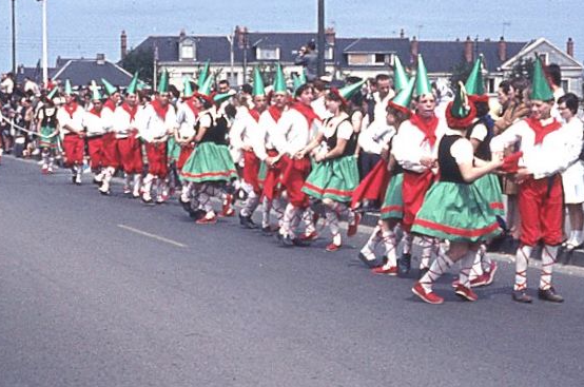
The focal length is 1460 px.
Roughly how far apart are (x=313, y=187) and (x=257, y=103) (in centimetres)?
306

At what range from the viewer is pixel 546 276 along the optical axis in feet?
41.3

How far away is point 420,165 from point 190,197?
8.37 meters

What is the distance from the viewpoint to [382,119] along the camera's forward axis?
647 inches

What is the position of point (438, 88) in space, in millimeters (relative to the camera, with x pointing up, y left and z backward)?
(1196, -1655, -16692)

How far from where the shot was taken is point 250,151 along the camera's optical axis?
777 inches

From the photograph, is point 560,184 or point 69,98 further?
point 69,98

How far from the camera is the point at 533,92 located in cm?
1261

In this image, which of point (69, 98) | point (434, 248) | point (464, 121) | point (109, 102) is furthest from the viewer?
point (69, 98)

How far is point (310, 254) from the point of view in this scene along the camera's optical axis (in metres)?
16.3

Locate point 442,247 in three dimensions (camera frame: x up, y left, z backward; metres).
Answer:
(-0.46, -1.28, -12.52)

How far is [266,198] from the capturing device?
18.2 m

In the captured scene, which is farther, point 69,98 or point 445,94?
point 69,98

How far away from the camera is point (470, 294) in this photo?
12356 millimetres

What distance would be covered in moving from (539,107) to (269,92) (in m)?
7.34

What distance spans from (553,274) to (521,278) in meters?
2.33

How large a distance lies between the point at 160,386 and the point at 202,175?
40.3 feet

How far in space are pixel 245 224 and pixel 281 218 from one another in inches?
110

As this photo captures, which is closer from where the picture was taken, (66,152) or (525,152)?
(525,152)

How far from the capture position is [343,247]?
1730cm

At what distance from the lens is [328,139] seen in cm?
1659

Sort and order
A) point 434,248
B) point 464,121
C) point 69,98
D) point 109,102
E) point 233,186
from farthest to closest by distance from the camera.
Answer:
point 69,98, point 109,102, point 233,186, point 434,248, point 464,121

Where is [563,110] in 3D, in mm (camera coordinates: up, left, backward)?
(832, -2713, -14762)
